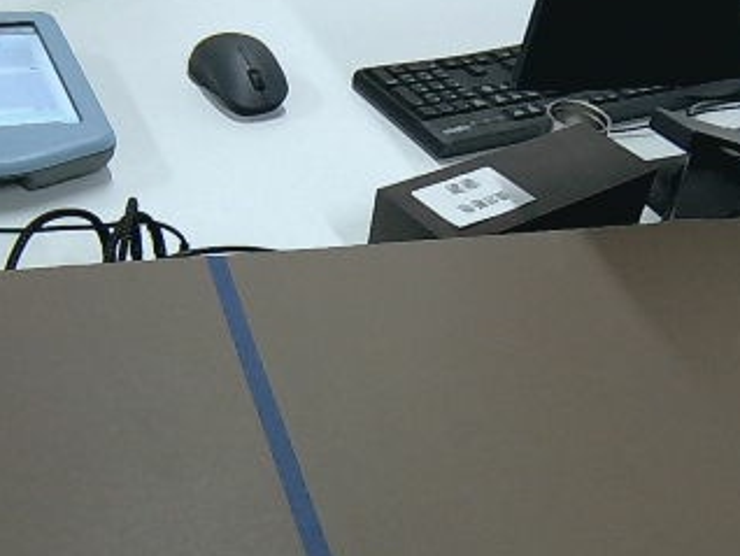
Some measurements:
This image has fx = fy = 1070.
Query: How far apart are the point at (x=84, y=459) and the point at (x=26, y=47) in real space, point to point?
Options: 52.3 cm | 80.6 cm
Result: 52.3 cm
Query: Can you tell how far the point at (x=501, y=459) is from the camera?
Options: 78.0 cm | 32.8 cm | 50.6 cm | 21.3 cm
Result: 50.6 cm
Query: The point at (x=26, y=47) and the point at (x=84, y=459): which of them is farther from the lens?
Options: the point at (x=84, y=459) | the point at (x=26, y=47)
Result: the point at (x=26, y=47)
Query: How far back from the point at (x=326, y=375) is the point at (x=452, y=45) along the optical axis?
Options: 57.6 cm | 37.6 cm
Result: 57.6 cm
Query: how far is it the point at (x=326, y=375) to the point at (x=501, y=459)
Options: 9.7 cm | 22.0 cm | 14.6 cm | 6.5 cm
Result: 9.7 cm
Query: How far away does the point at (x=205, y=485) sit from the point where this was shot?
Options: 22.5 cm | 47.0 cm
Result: 47.0 cm
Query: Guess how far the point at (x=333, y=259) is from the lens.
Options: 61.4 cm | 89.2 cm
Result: 61.4 cm
